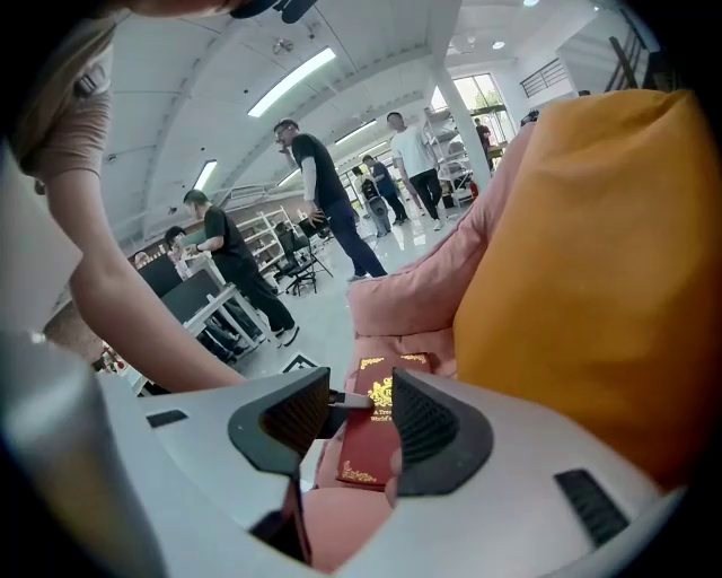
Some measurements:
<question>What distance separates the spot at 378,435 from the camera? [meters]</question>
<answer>0.25 m</answer>
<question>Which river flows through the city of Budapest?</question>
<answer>The Danube flows through Budapest.</answer>
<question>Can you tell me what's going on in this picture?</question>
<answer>A gripper reaches toward a pink seat with a large cushion on it, while several people stand around a bright, white-walled workspace in the background.</answer>
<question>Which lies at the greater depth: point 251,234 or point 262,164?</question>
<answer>point 251,234</answer>
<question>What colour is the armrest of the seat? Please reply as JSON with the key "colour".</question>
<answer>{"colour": "pink"}</answer>
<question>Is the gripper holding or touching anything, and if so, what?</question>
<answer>A dark red item with gold decoration</answer>
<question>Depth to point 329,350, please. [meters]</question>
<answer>1.28 m</answer>
